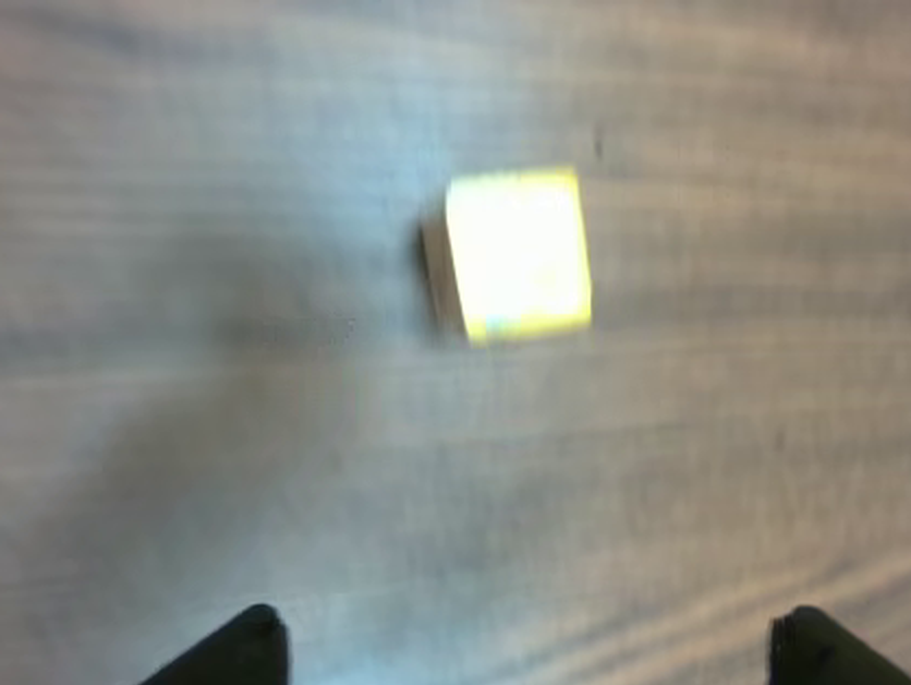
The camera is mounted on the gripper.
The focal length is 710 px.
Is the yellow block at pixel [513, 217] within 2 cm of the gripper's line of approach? no
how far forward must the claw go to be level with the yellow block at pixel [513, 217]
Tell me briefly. Around 8.0 cm forward.
